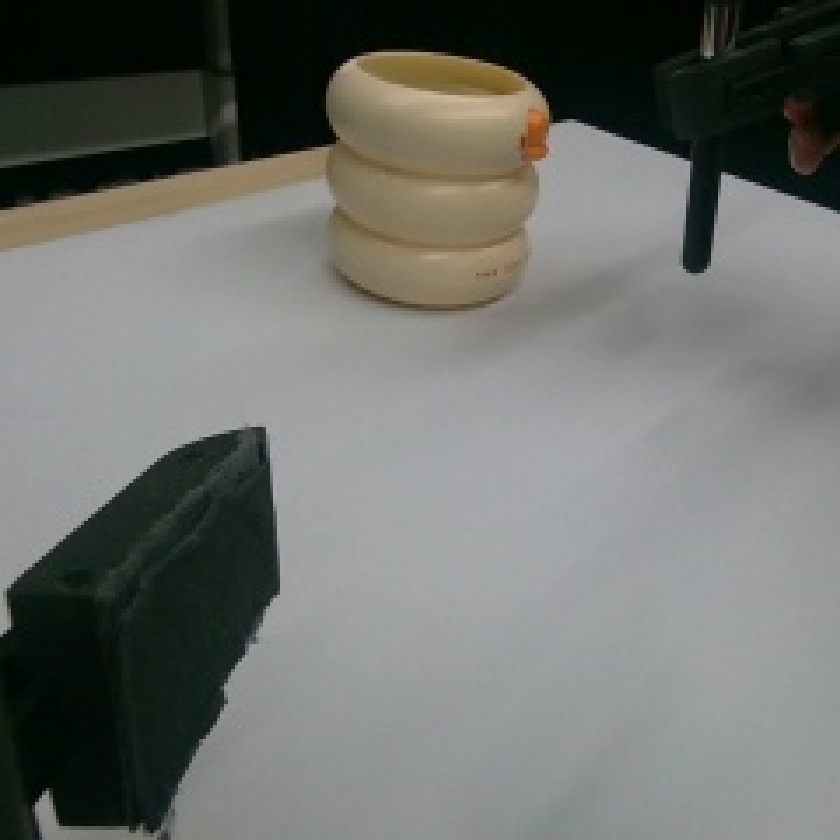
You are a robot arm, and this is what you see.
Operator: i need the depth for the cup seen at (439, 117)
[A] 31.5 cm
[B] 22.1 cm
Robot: A
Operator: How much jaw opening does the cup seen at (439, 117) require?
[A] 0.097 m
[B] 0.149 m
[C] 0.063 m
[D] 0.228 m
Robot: A
